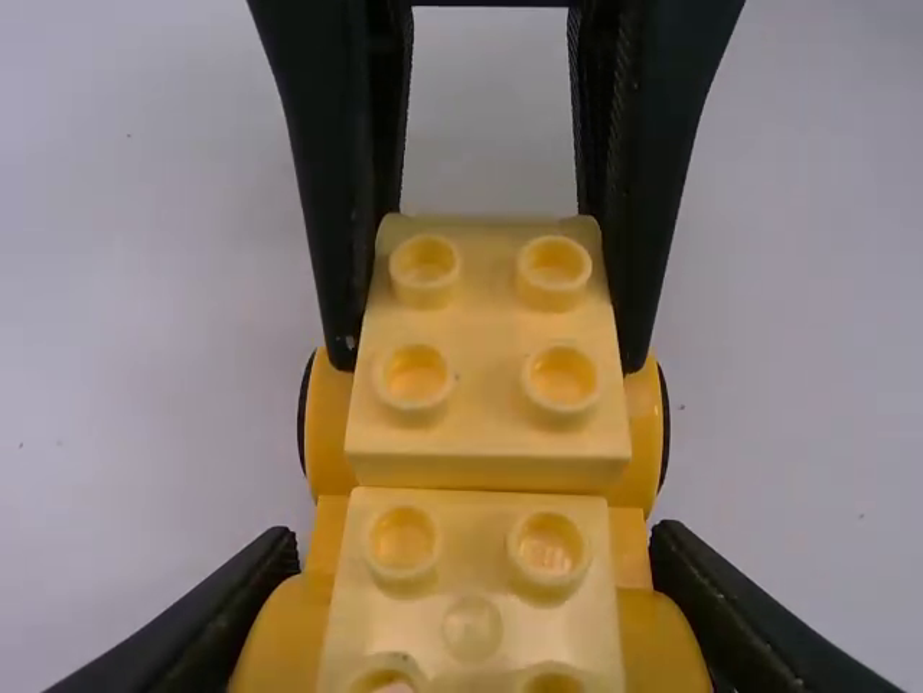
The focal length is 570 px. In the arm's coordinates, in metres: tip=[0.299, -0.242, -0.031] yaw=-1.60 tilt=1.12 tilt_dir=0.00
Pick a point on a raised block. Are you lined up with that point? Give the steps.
Raised block: at (469, 578)
Spot straight below the gripper: (476, 556)
Offset right in the image ~ 0.001 m
Offset up in the image ~ -0.013 m
Image right, in the arm's axes = (cos(yaw), sin(yaw)) = (cos(-1.60), sin(-1.60)) = (-0.029, -1.000)
Image up, in the arm's axes = (-sin(yaw), cos(yaw)) = (1.000, -0.029)
Move = offset right * image right + offset up * image up = 0.001 * (-0.029, -1.000) + (-0.013) * (1.000, -0.029) = (-0.013, -0.001) m
New position = tip + move = (0.299, -0.242) + (-0.013, -0.001) = (0.286, -0.243) m
Length of the move = sqrt((-0.013)**2 + (-0.001)**2) = 0.013 m
Lined up (within 0.02 m)? 0.013 < 0.02, so yes
